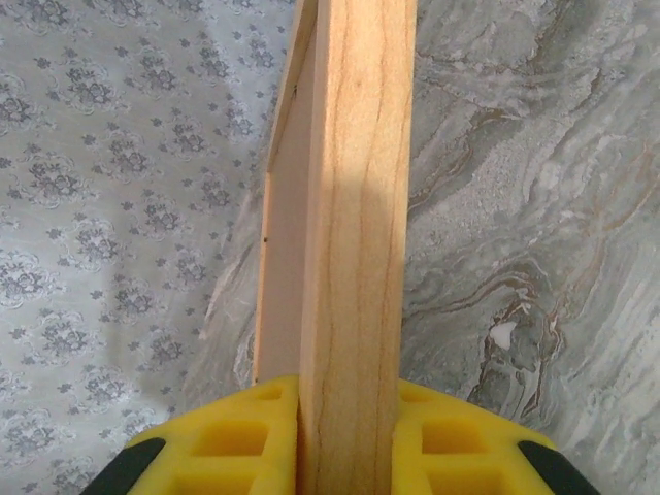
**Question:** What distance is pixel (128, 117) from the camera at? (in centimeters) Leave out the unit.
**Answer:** 49.9

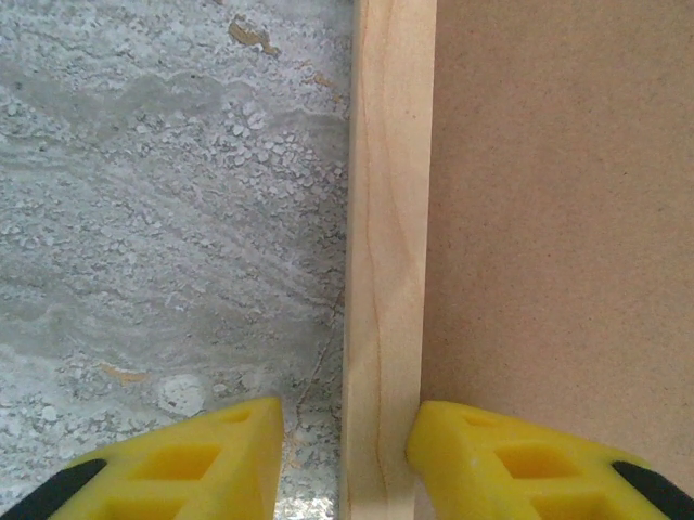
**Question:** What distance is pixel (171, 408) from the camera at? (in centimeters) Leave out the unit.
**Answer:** 9.8

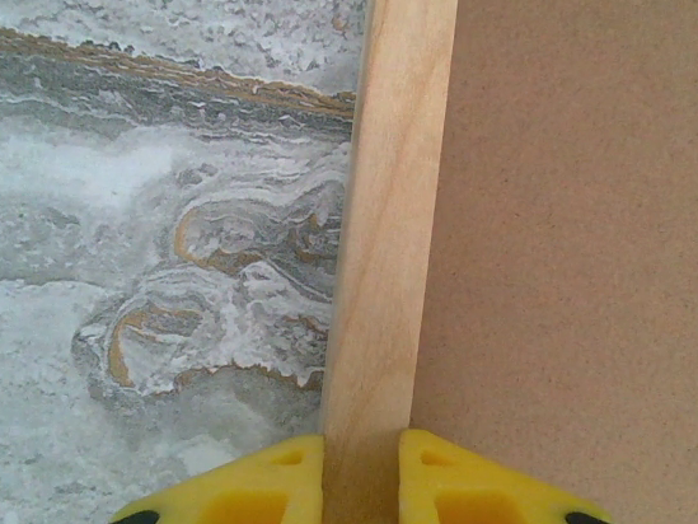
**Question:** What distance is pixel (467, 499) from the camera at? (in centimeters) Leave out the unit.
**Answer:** 6.9

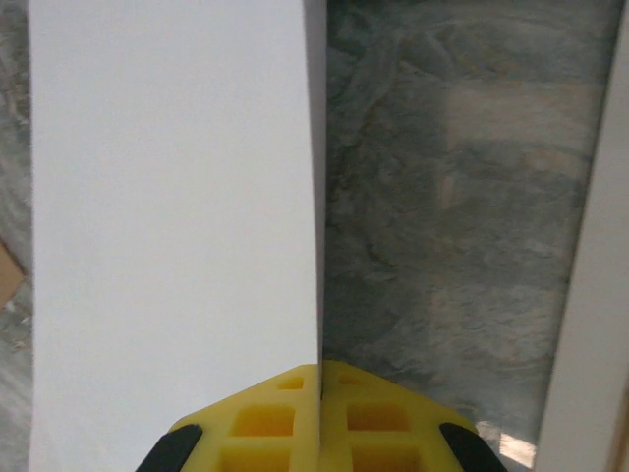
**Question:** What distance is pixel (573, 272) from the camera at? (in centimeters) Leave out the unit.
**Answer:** 16.1

